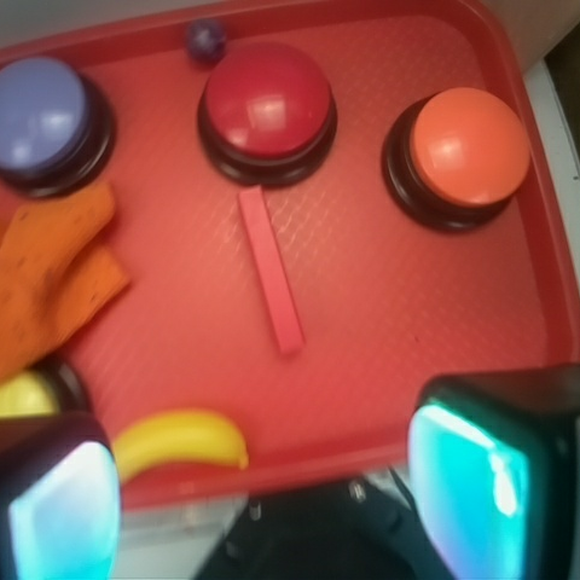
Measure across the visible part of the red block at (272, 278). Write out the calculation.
Real span ≈ 10.3 cm
Edge pixels: (248, 189), (293, 351)
Span in the image = √((293 - 248)² + (351 - 189)²) = 168 px
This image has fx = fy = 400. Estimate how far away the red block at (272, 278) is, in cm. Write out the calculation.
Depth = focal length × real span / span in the image = 400 × 10.3 / 168 = 24.5 cm
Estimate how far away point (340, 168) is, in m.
0.267
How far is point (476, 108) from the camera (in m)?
0.227
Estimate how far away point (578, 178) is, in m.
0.277
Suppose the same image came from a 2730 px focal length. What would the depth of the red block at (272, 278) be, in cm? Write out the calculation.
Depth = focal length × real span / span in the image = 2730 × 10.3 / 168 = 167.4 cm
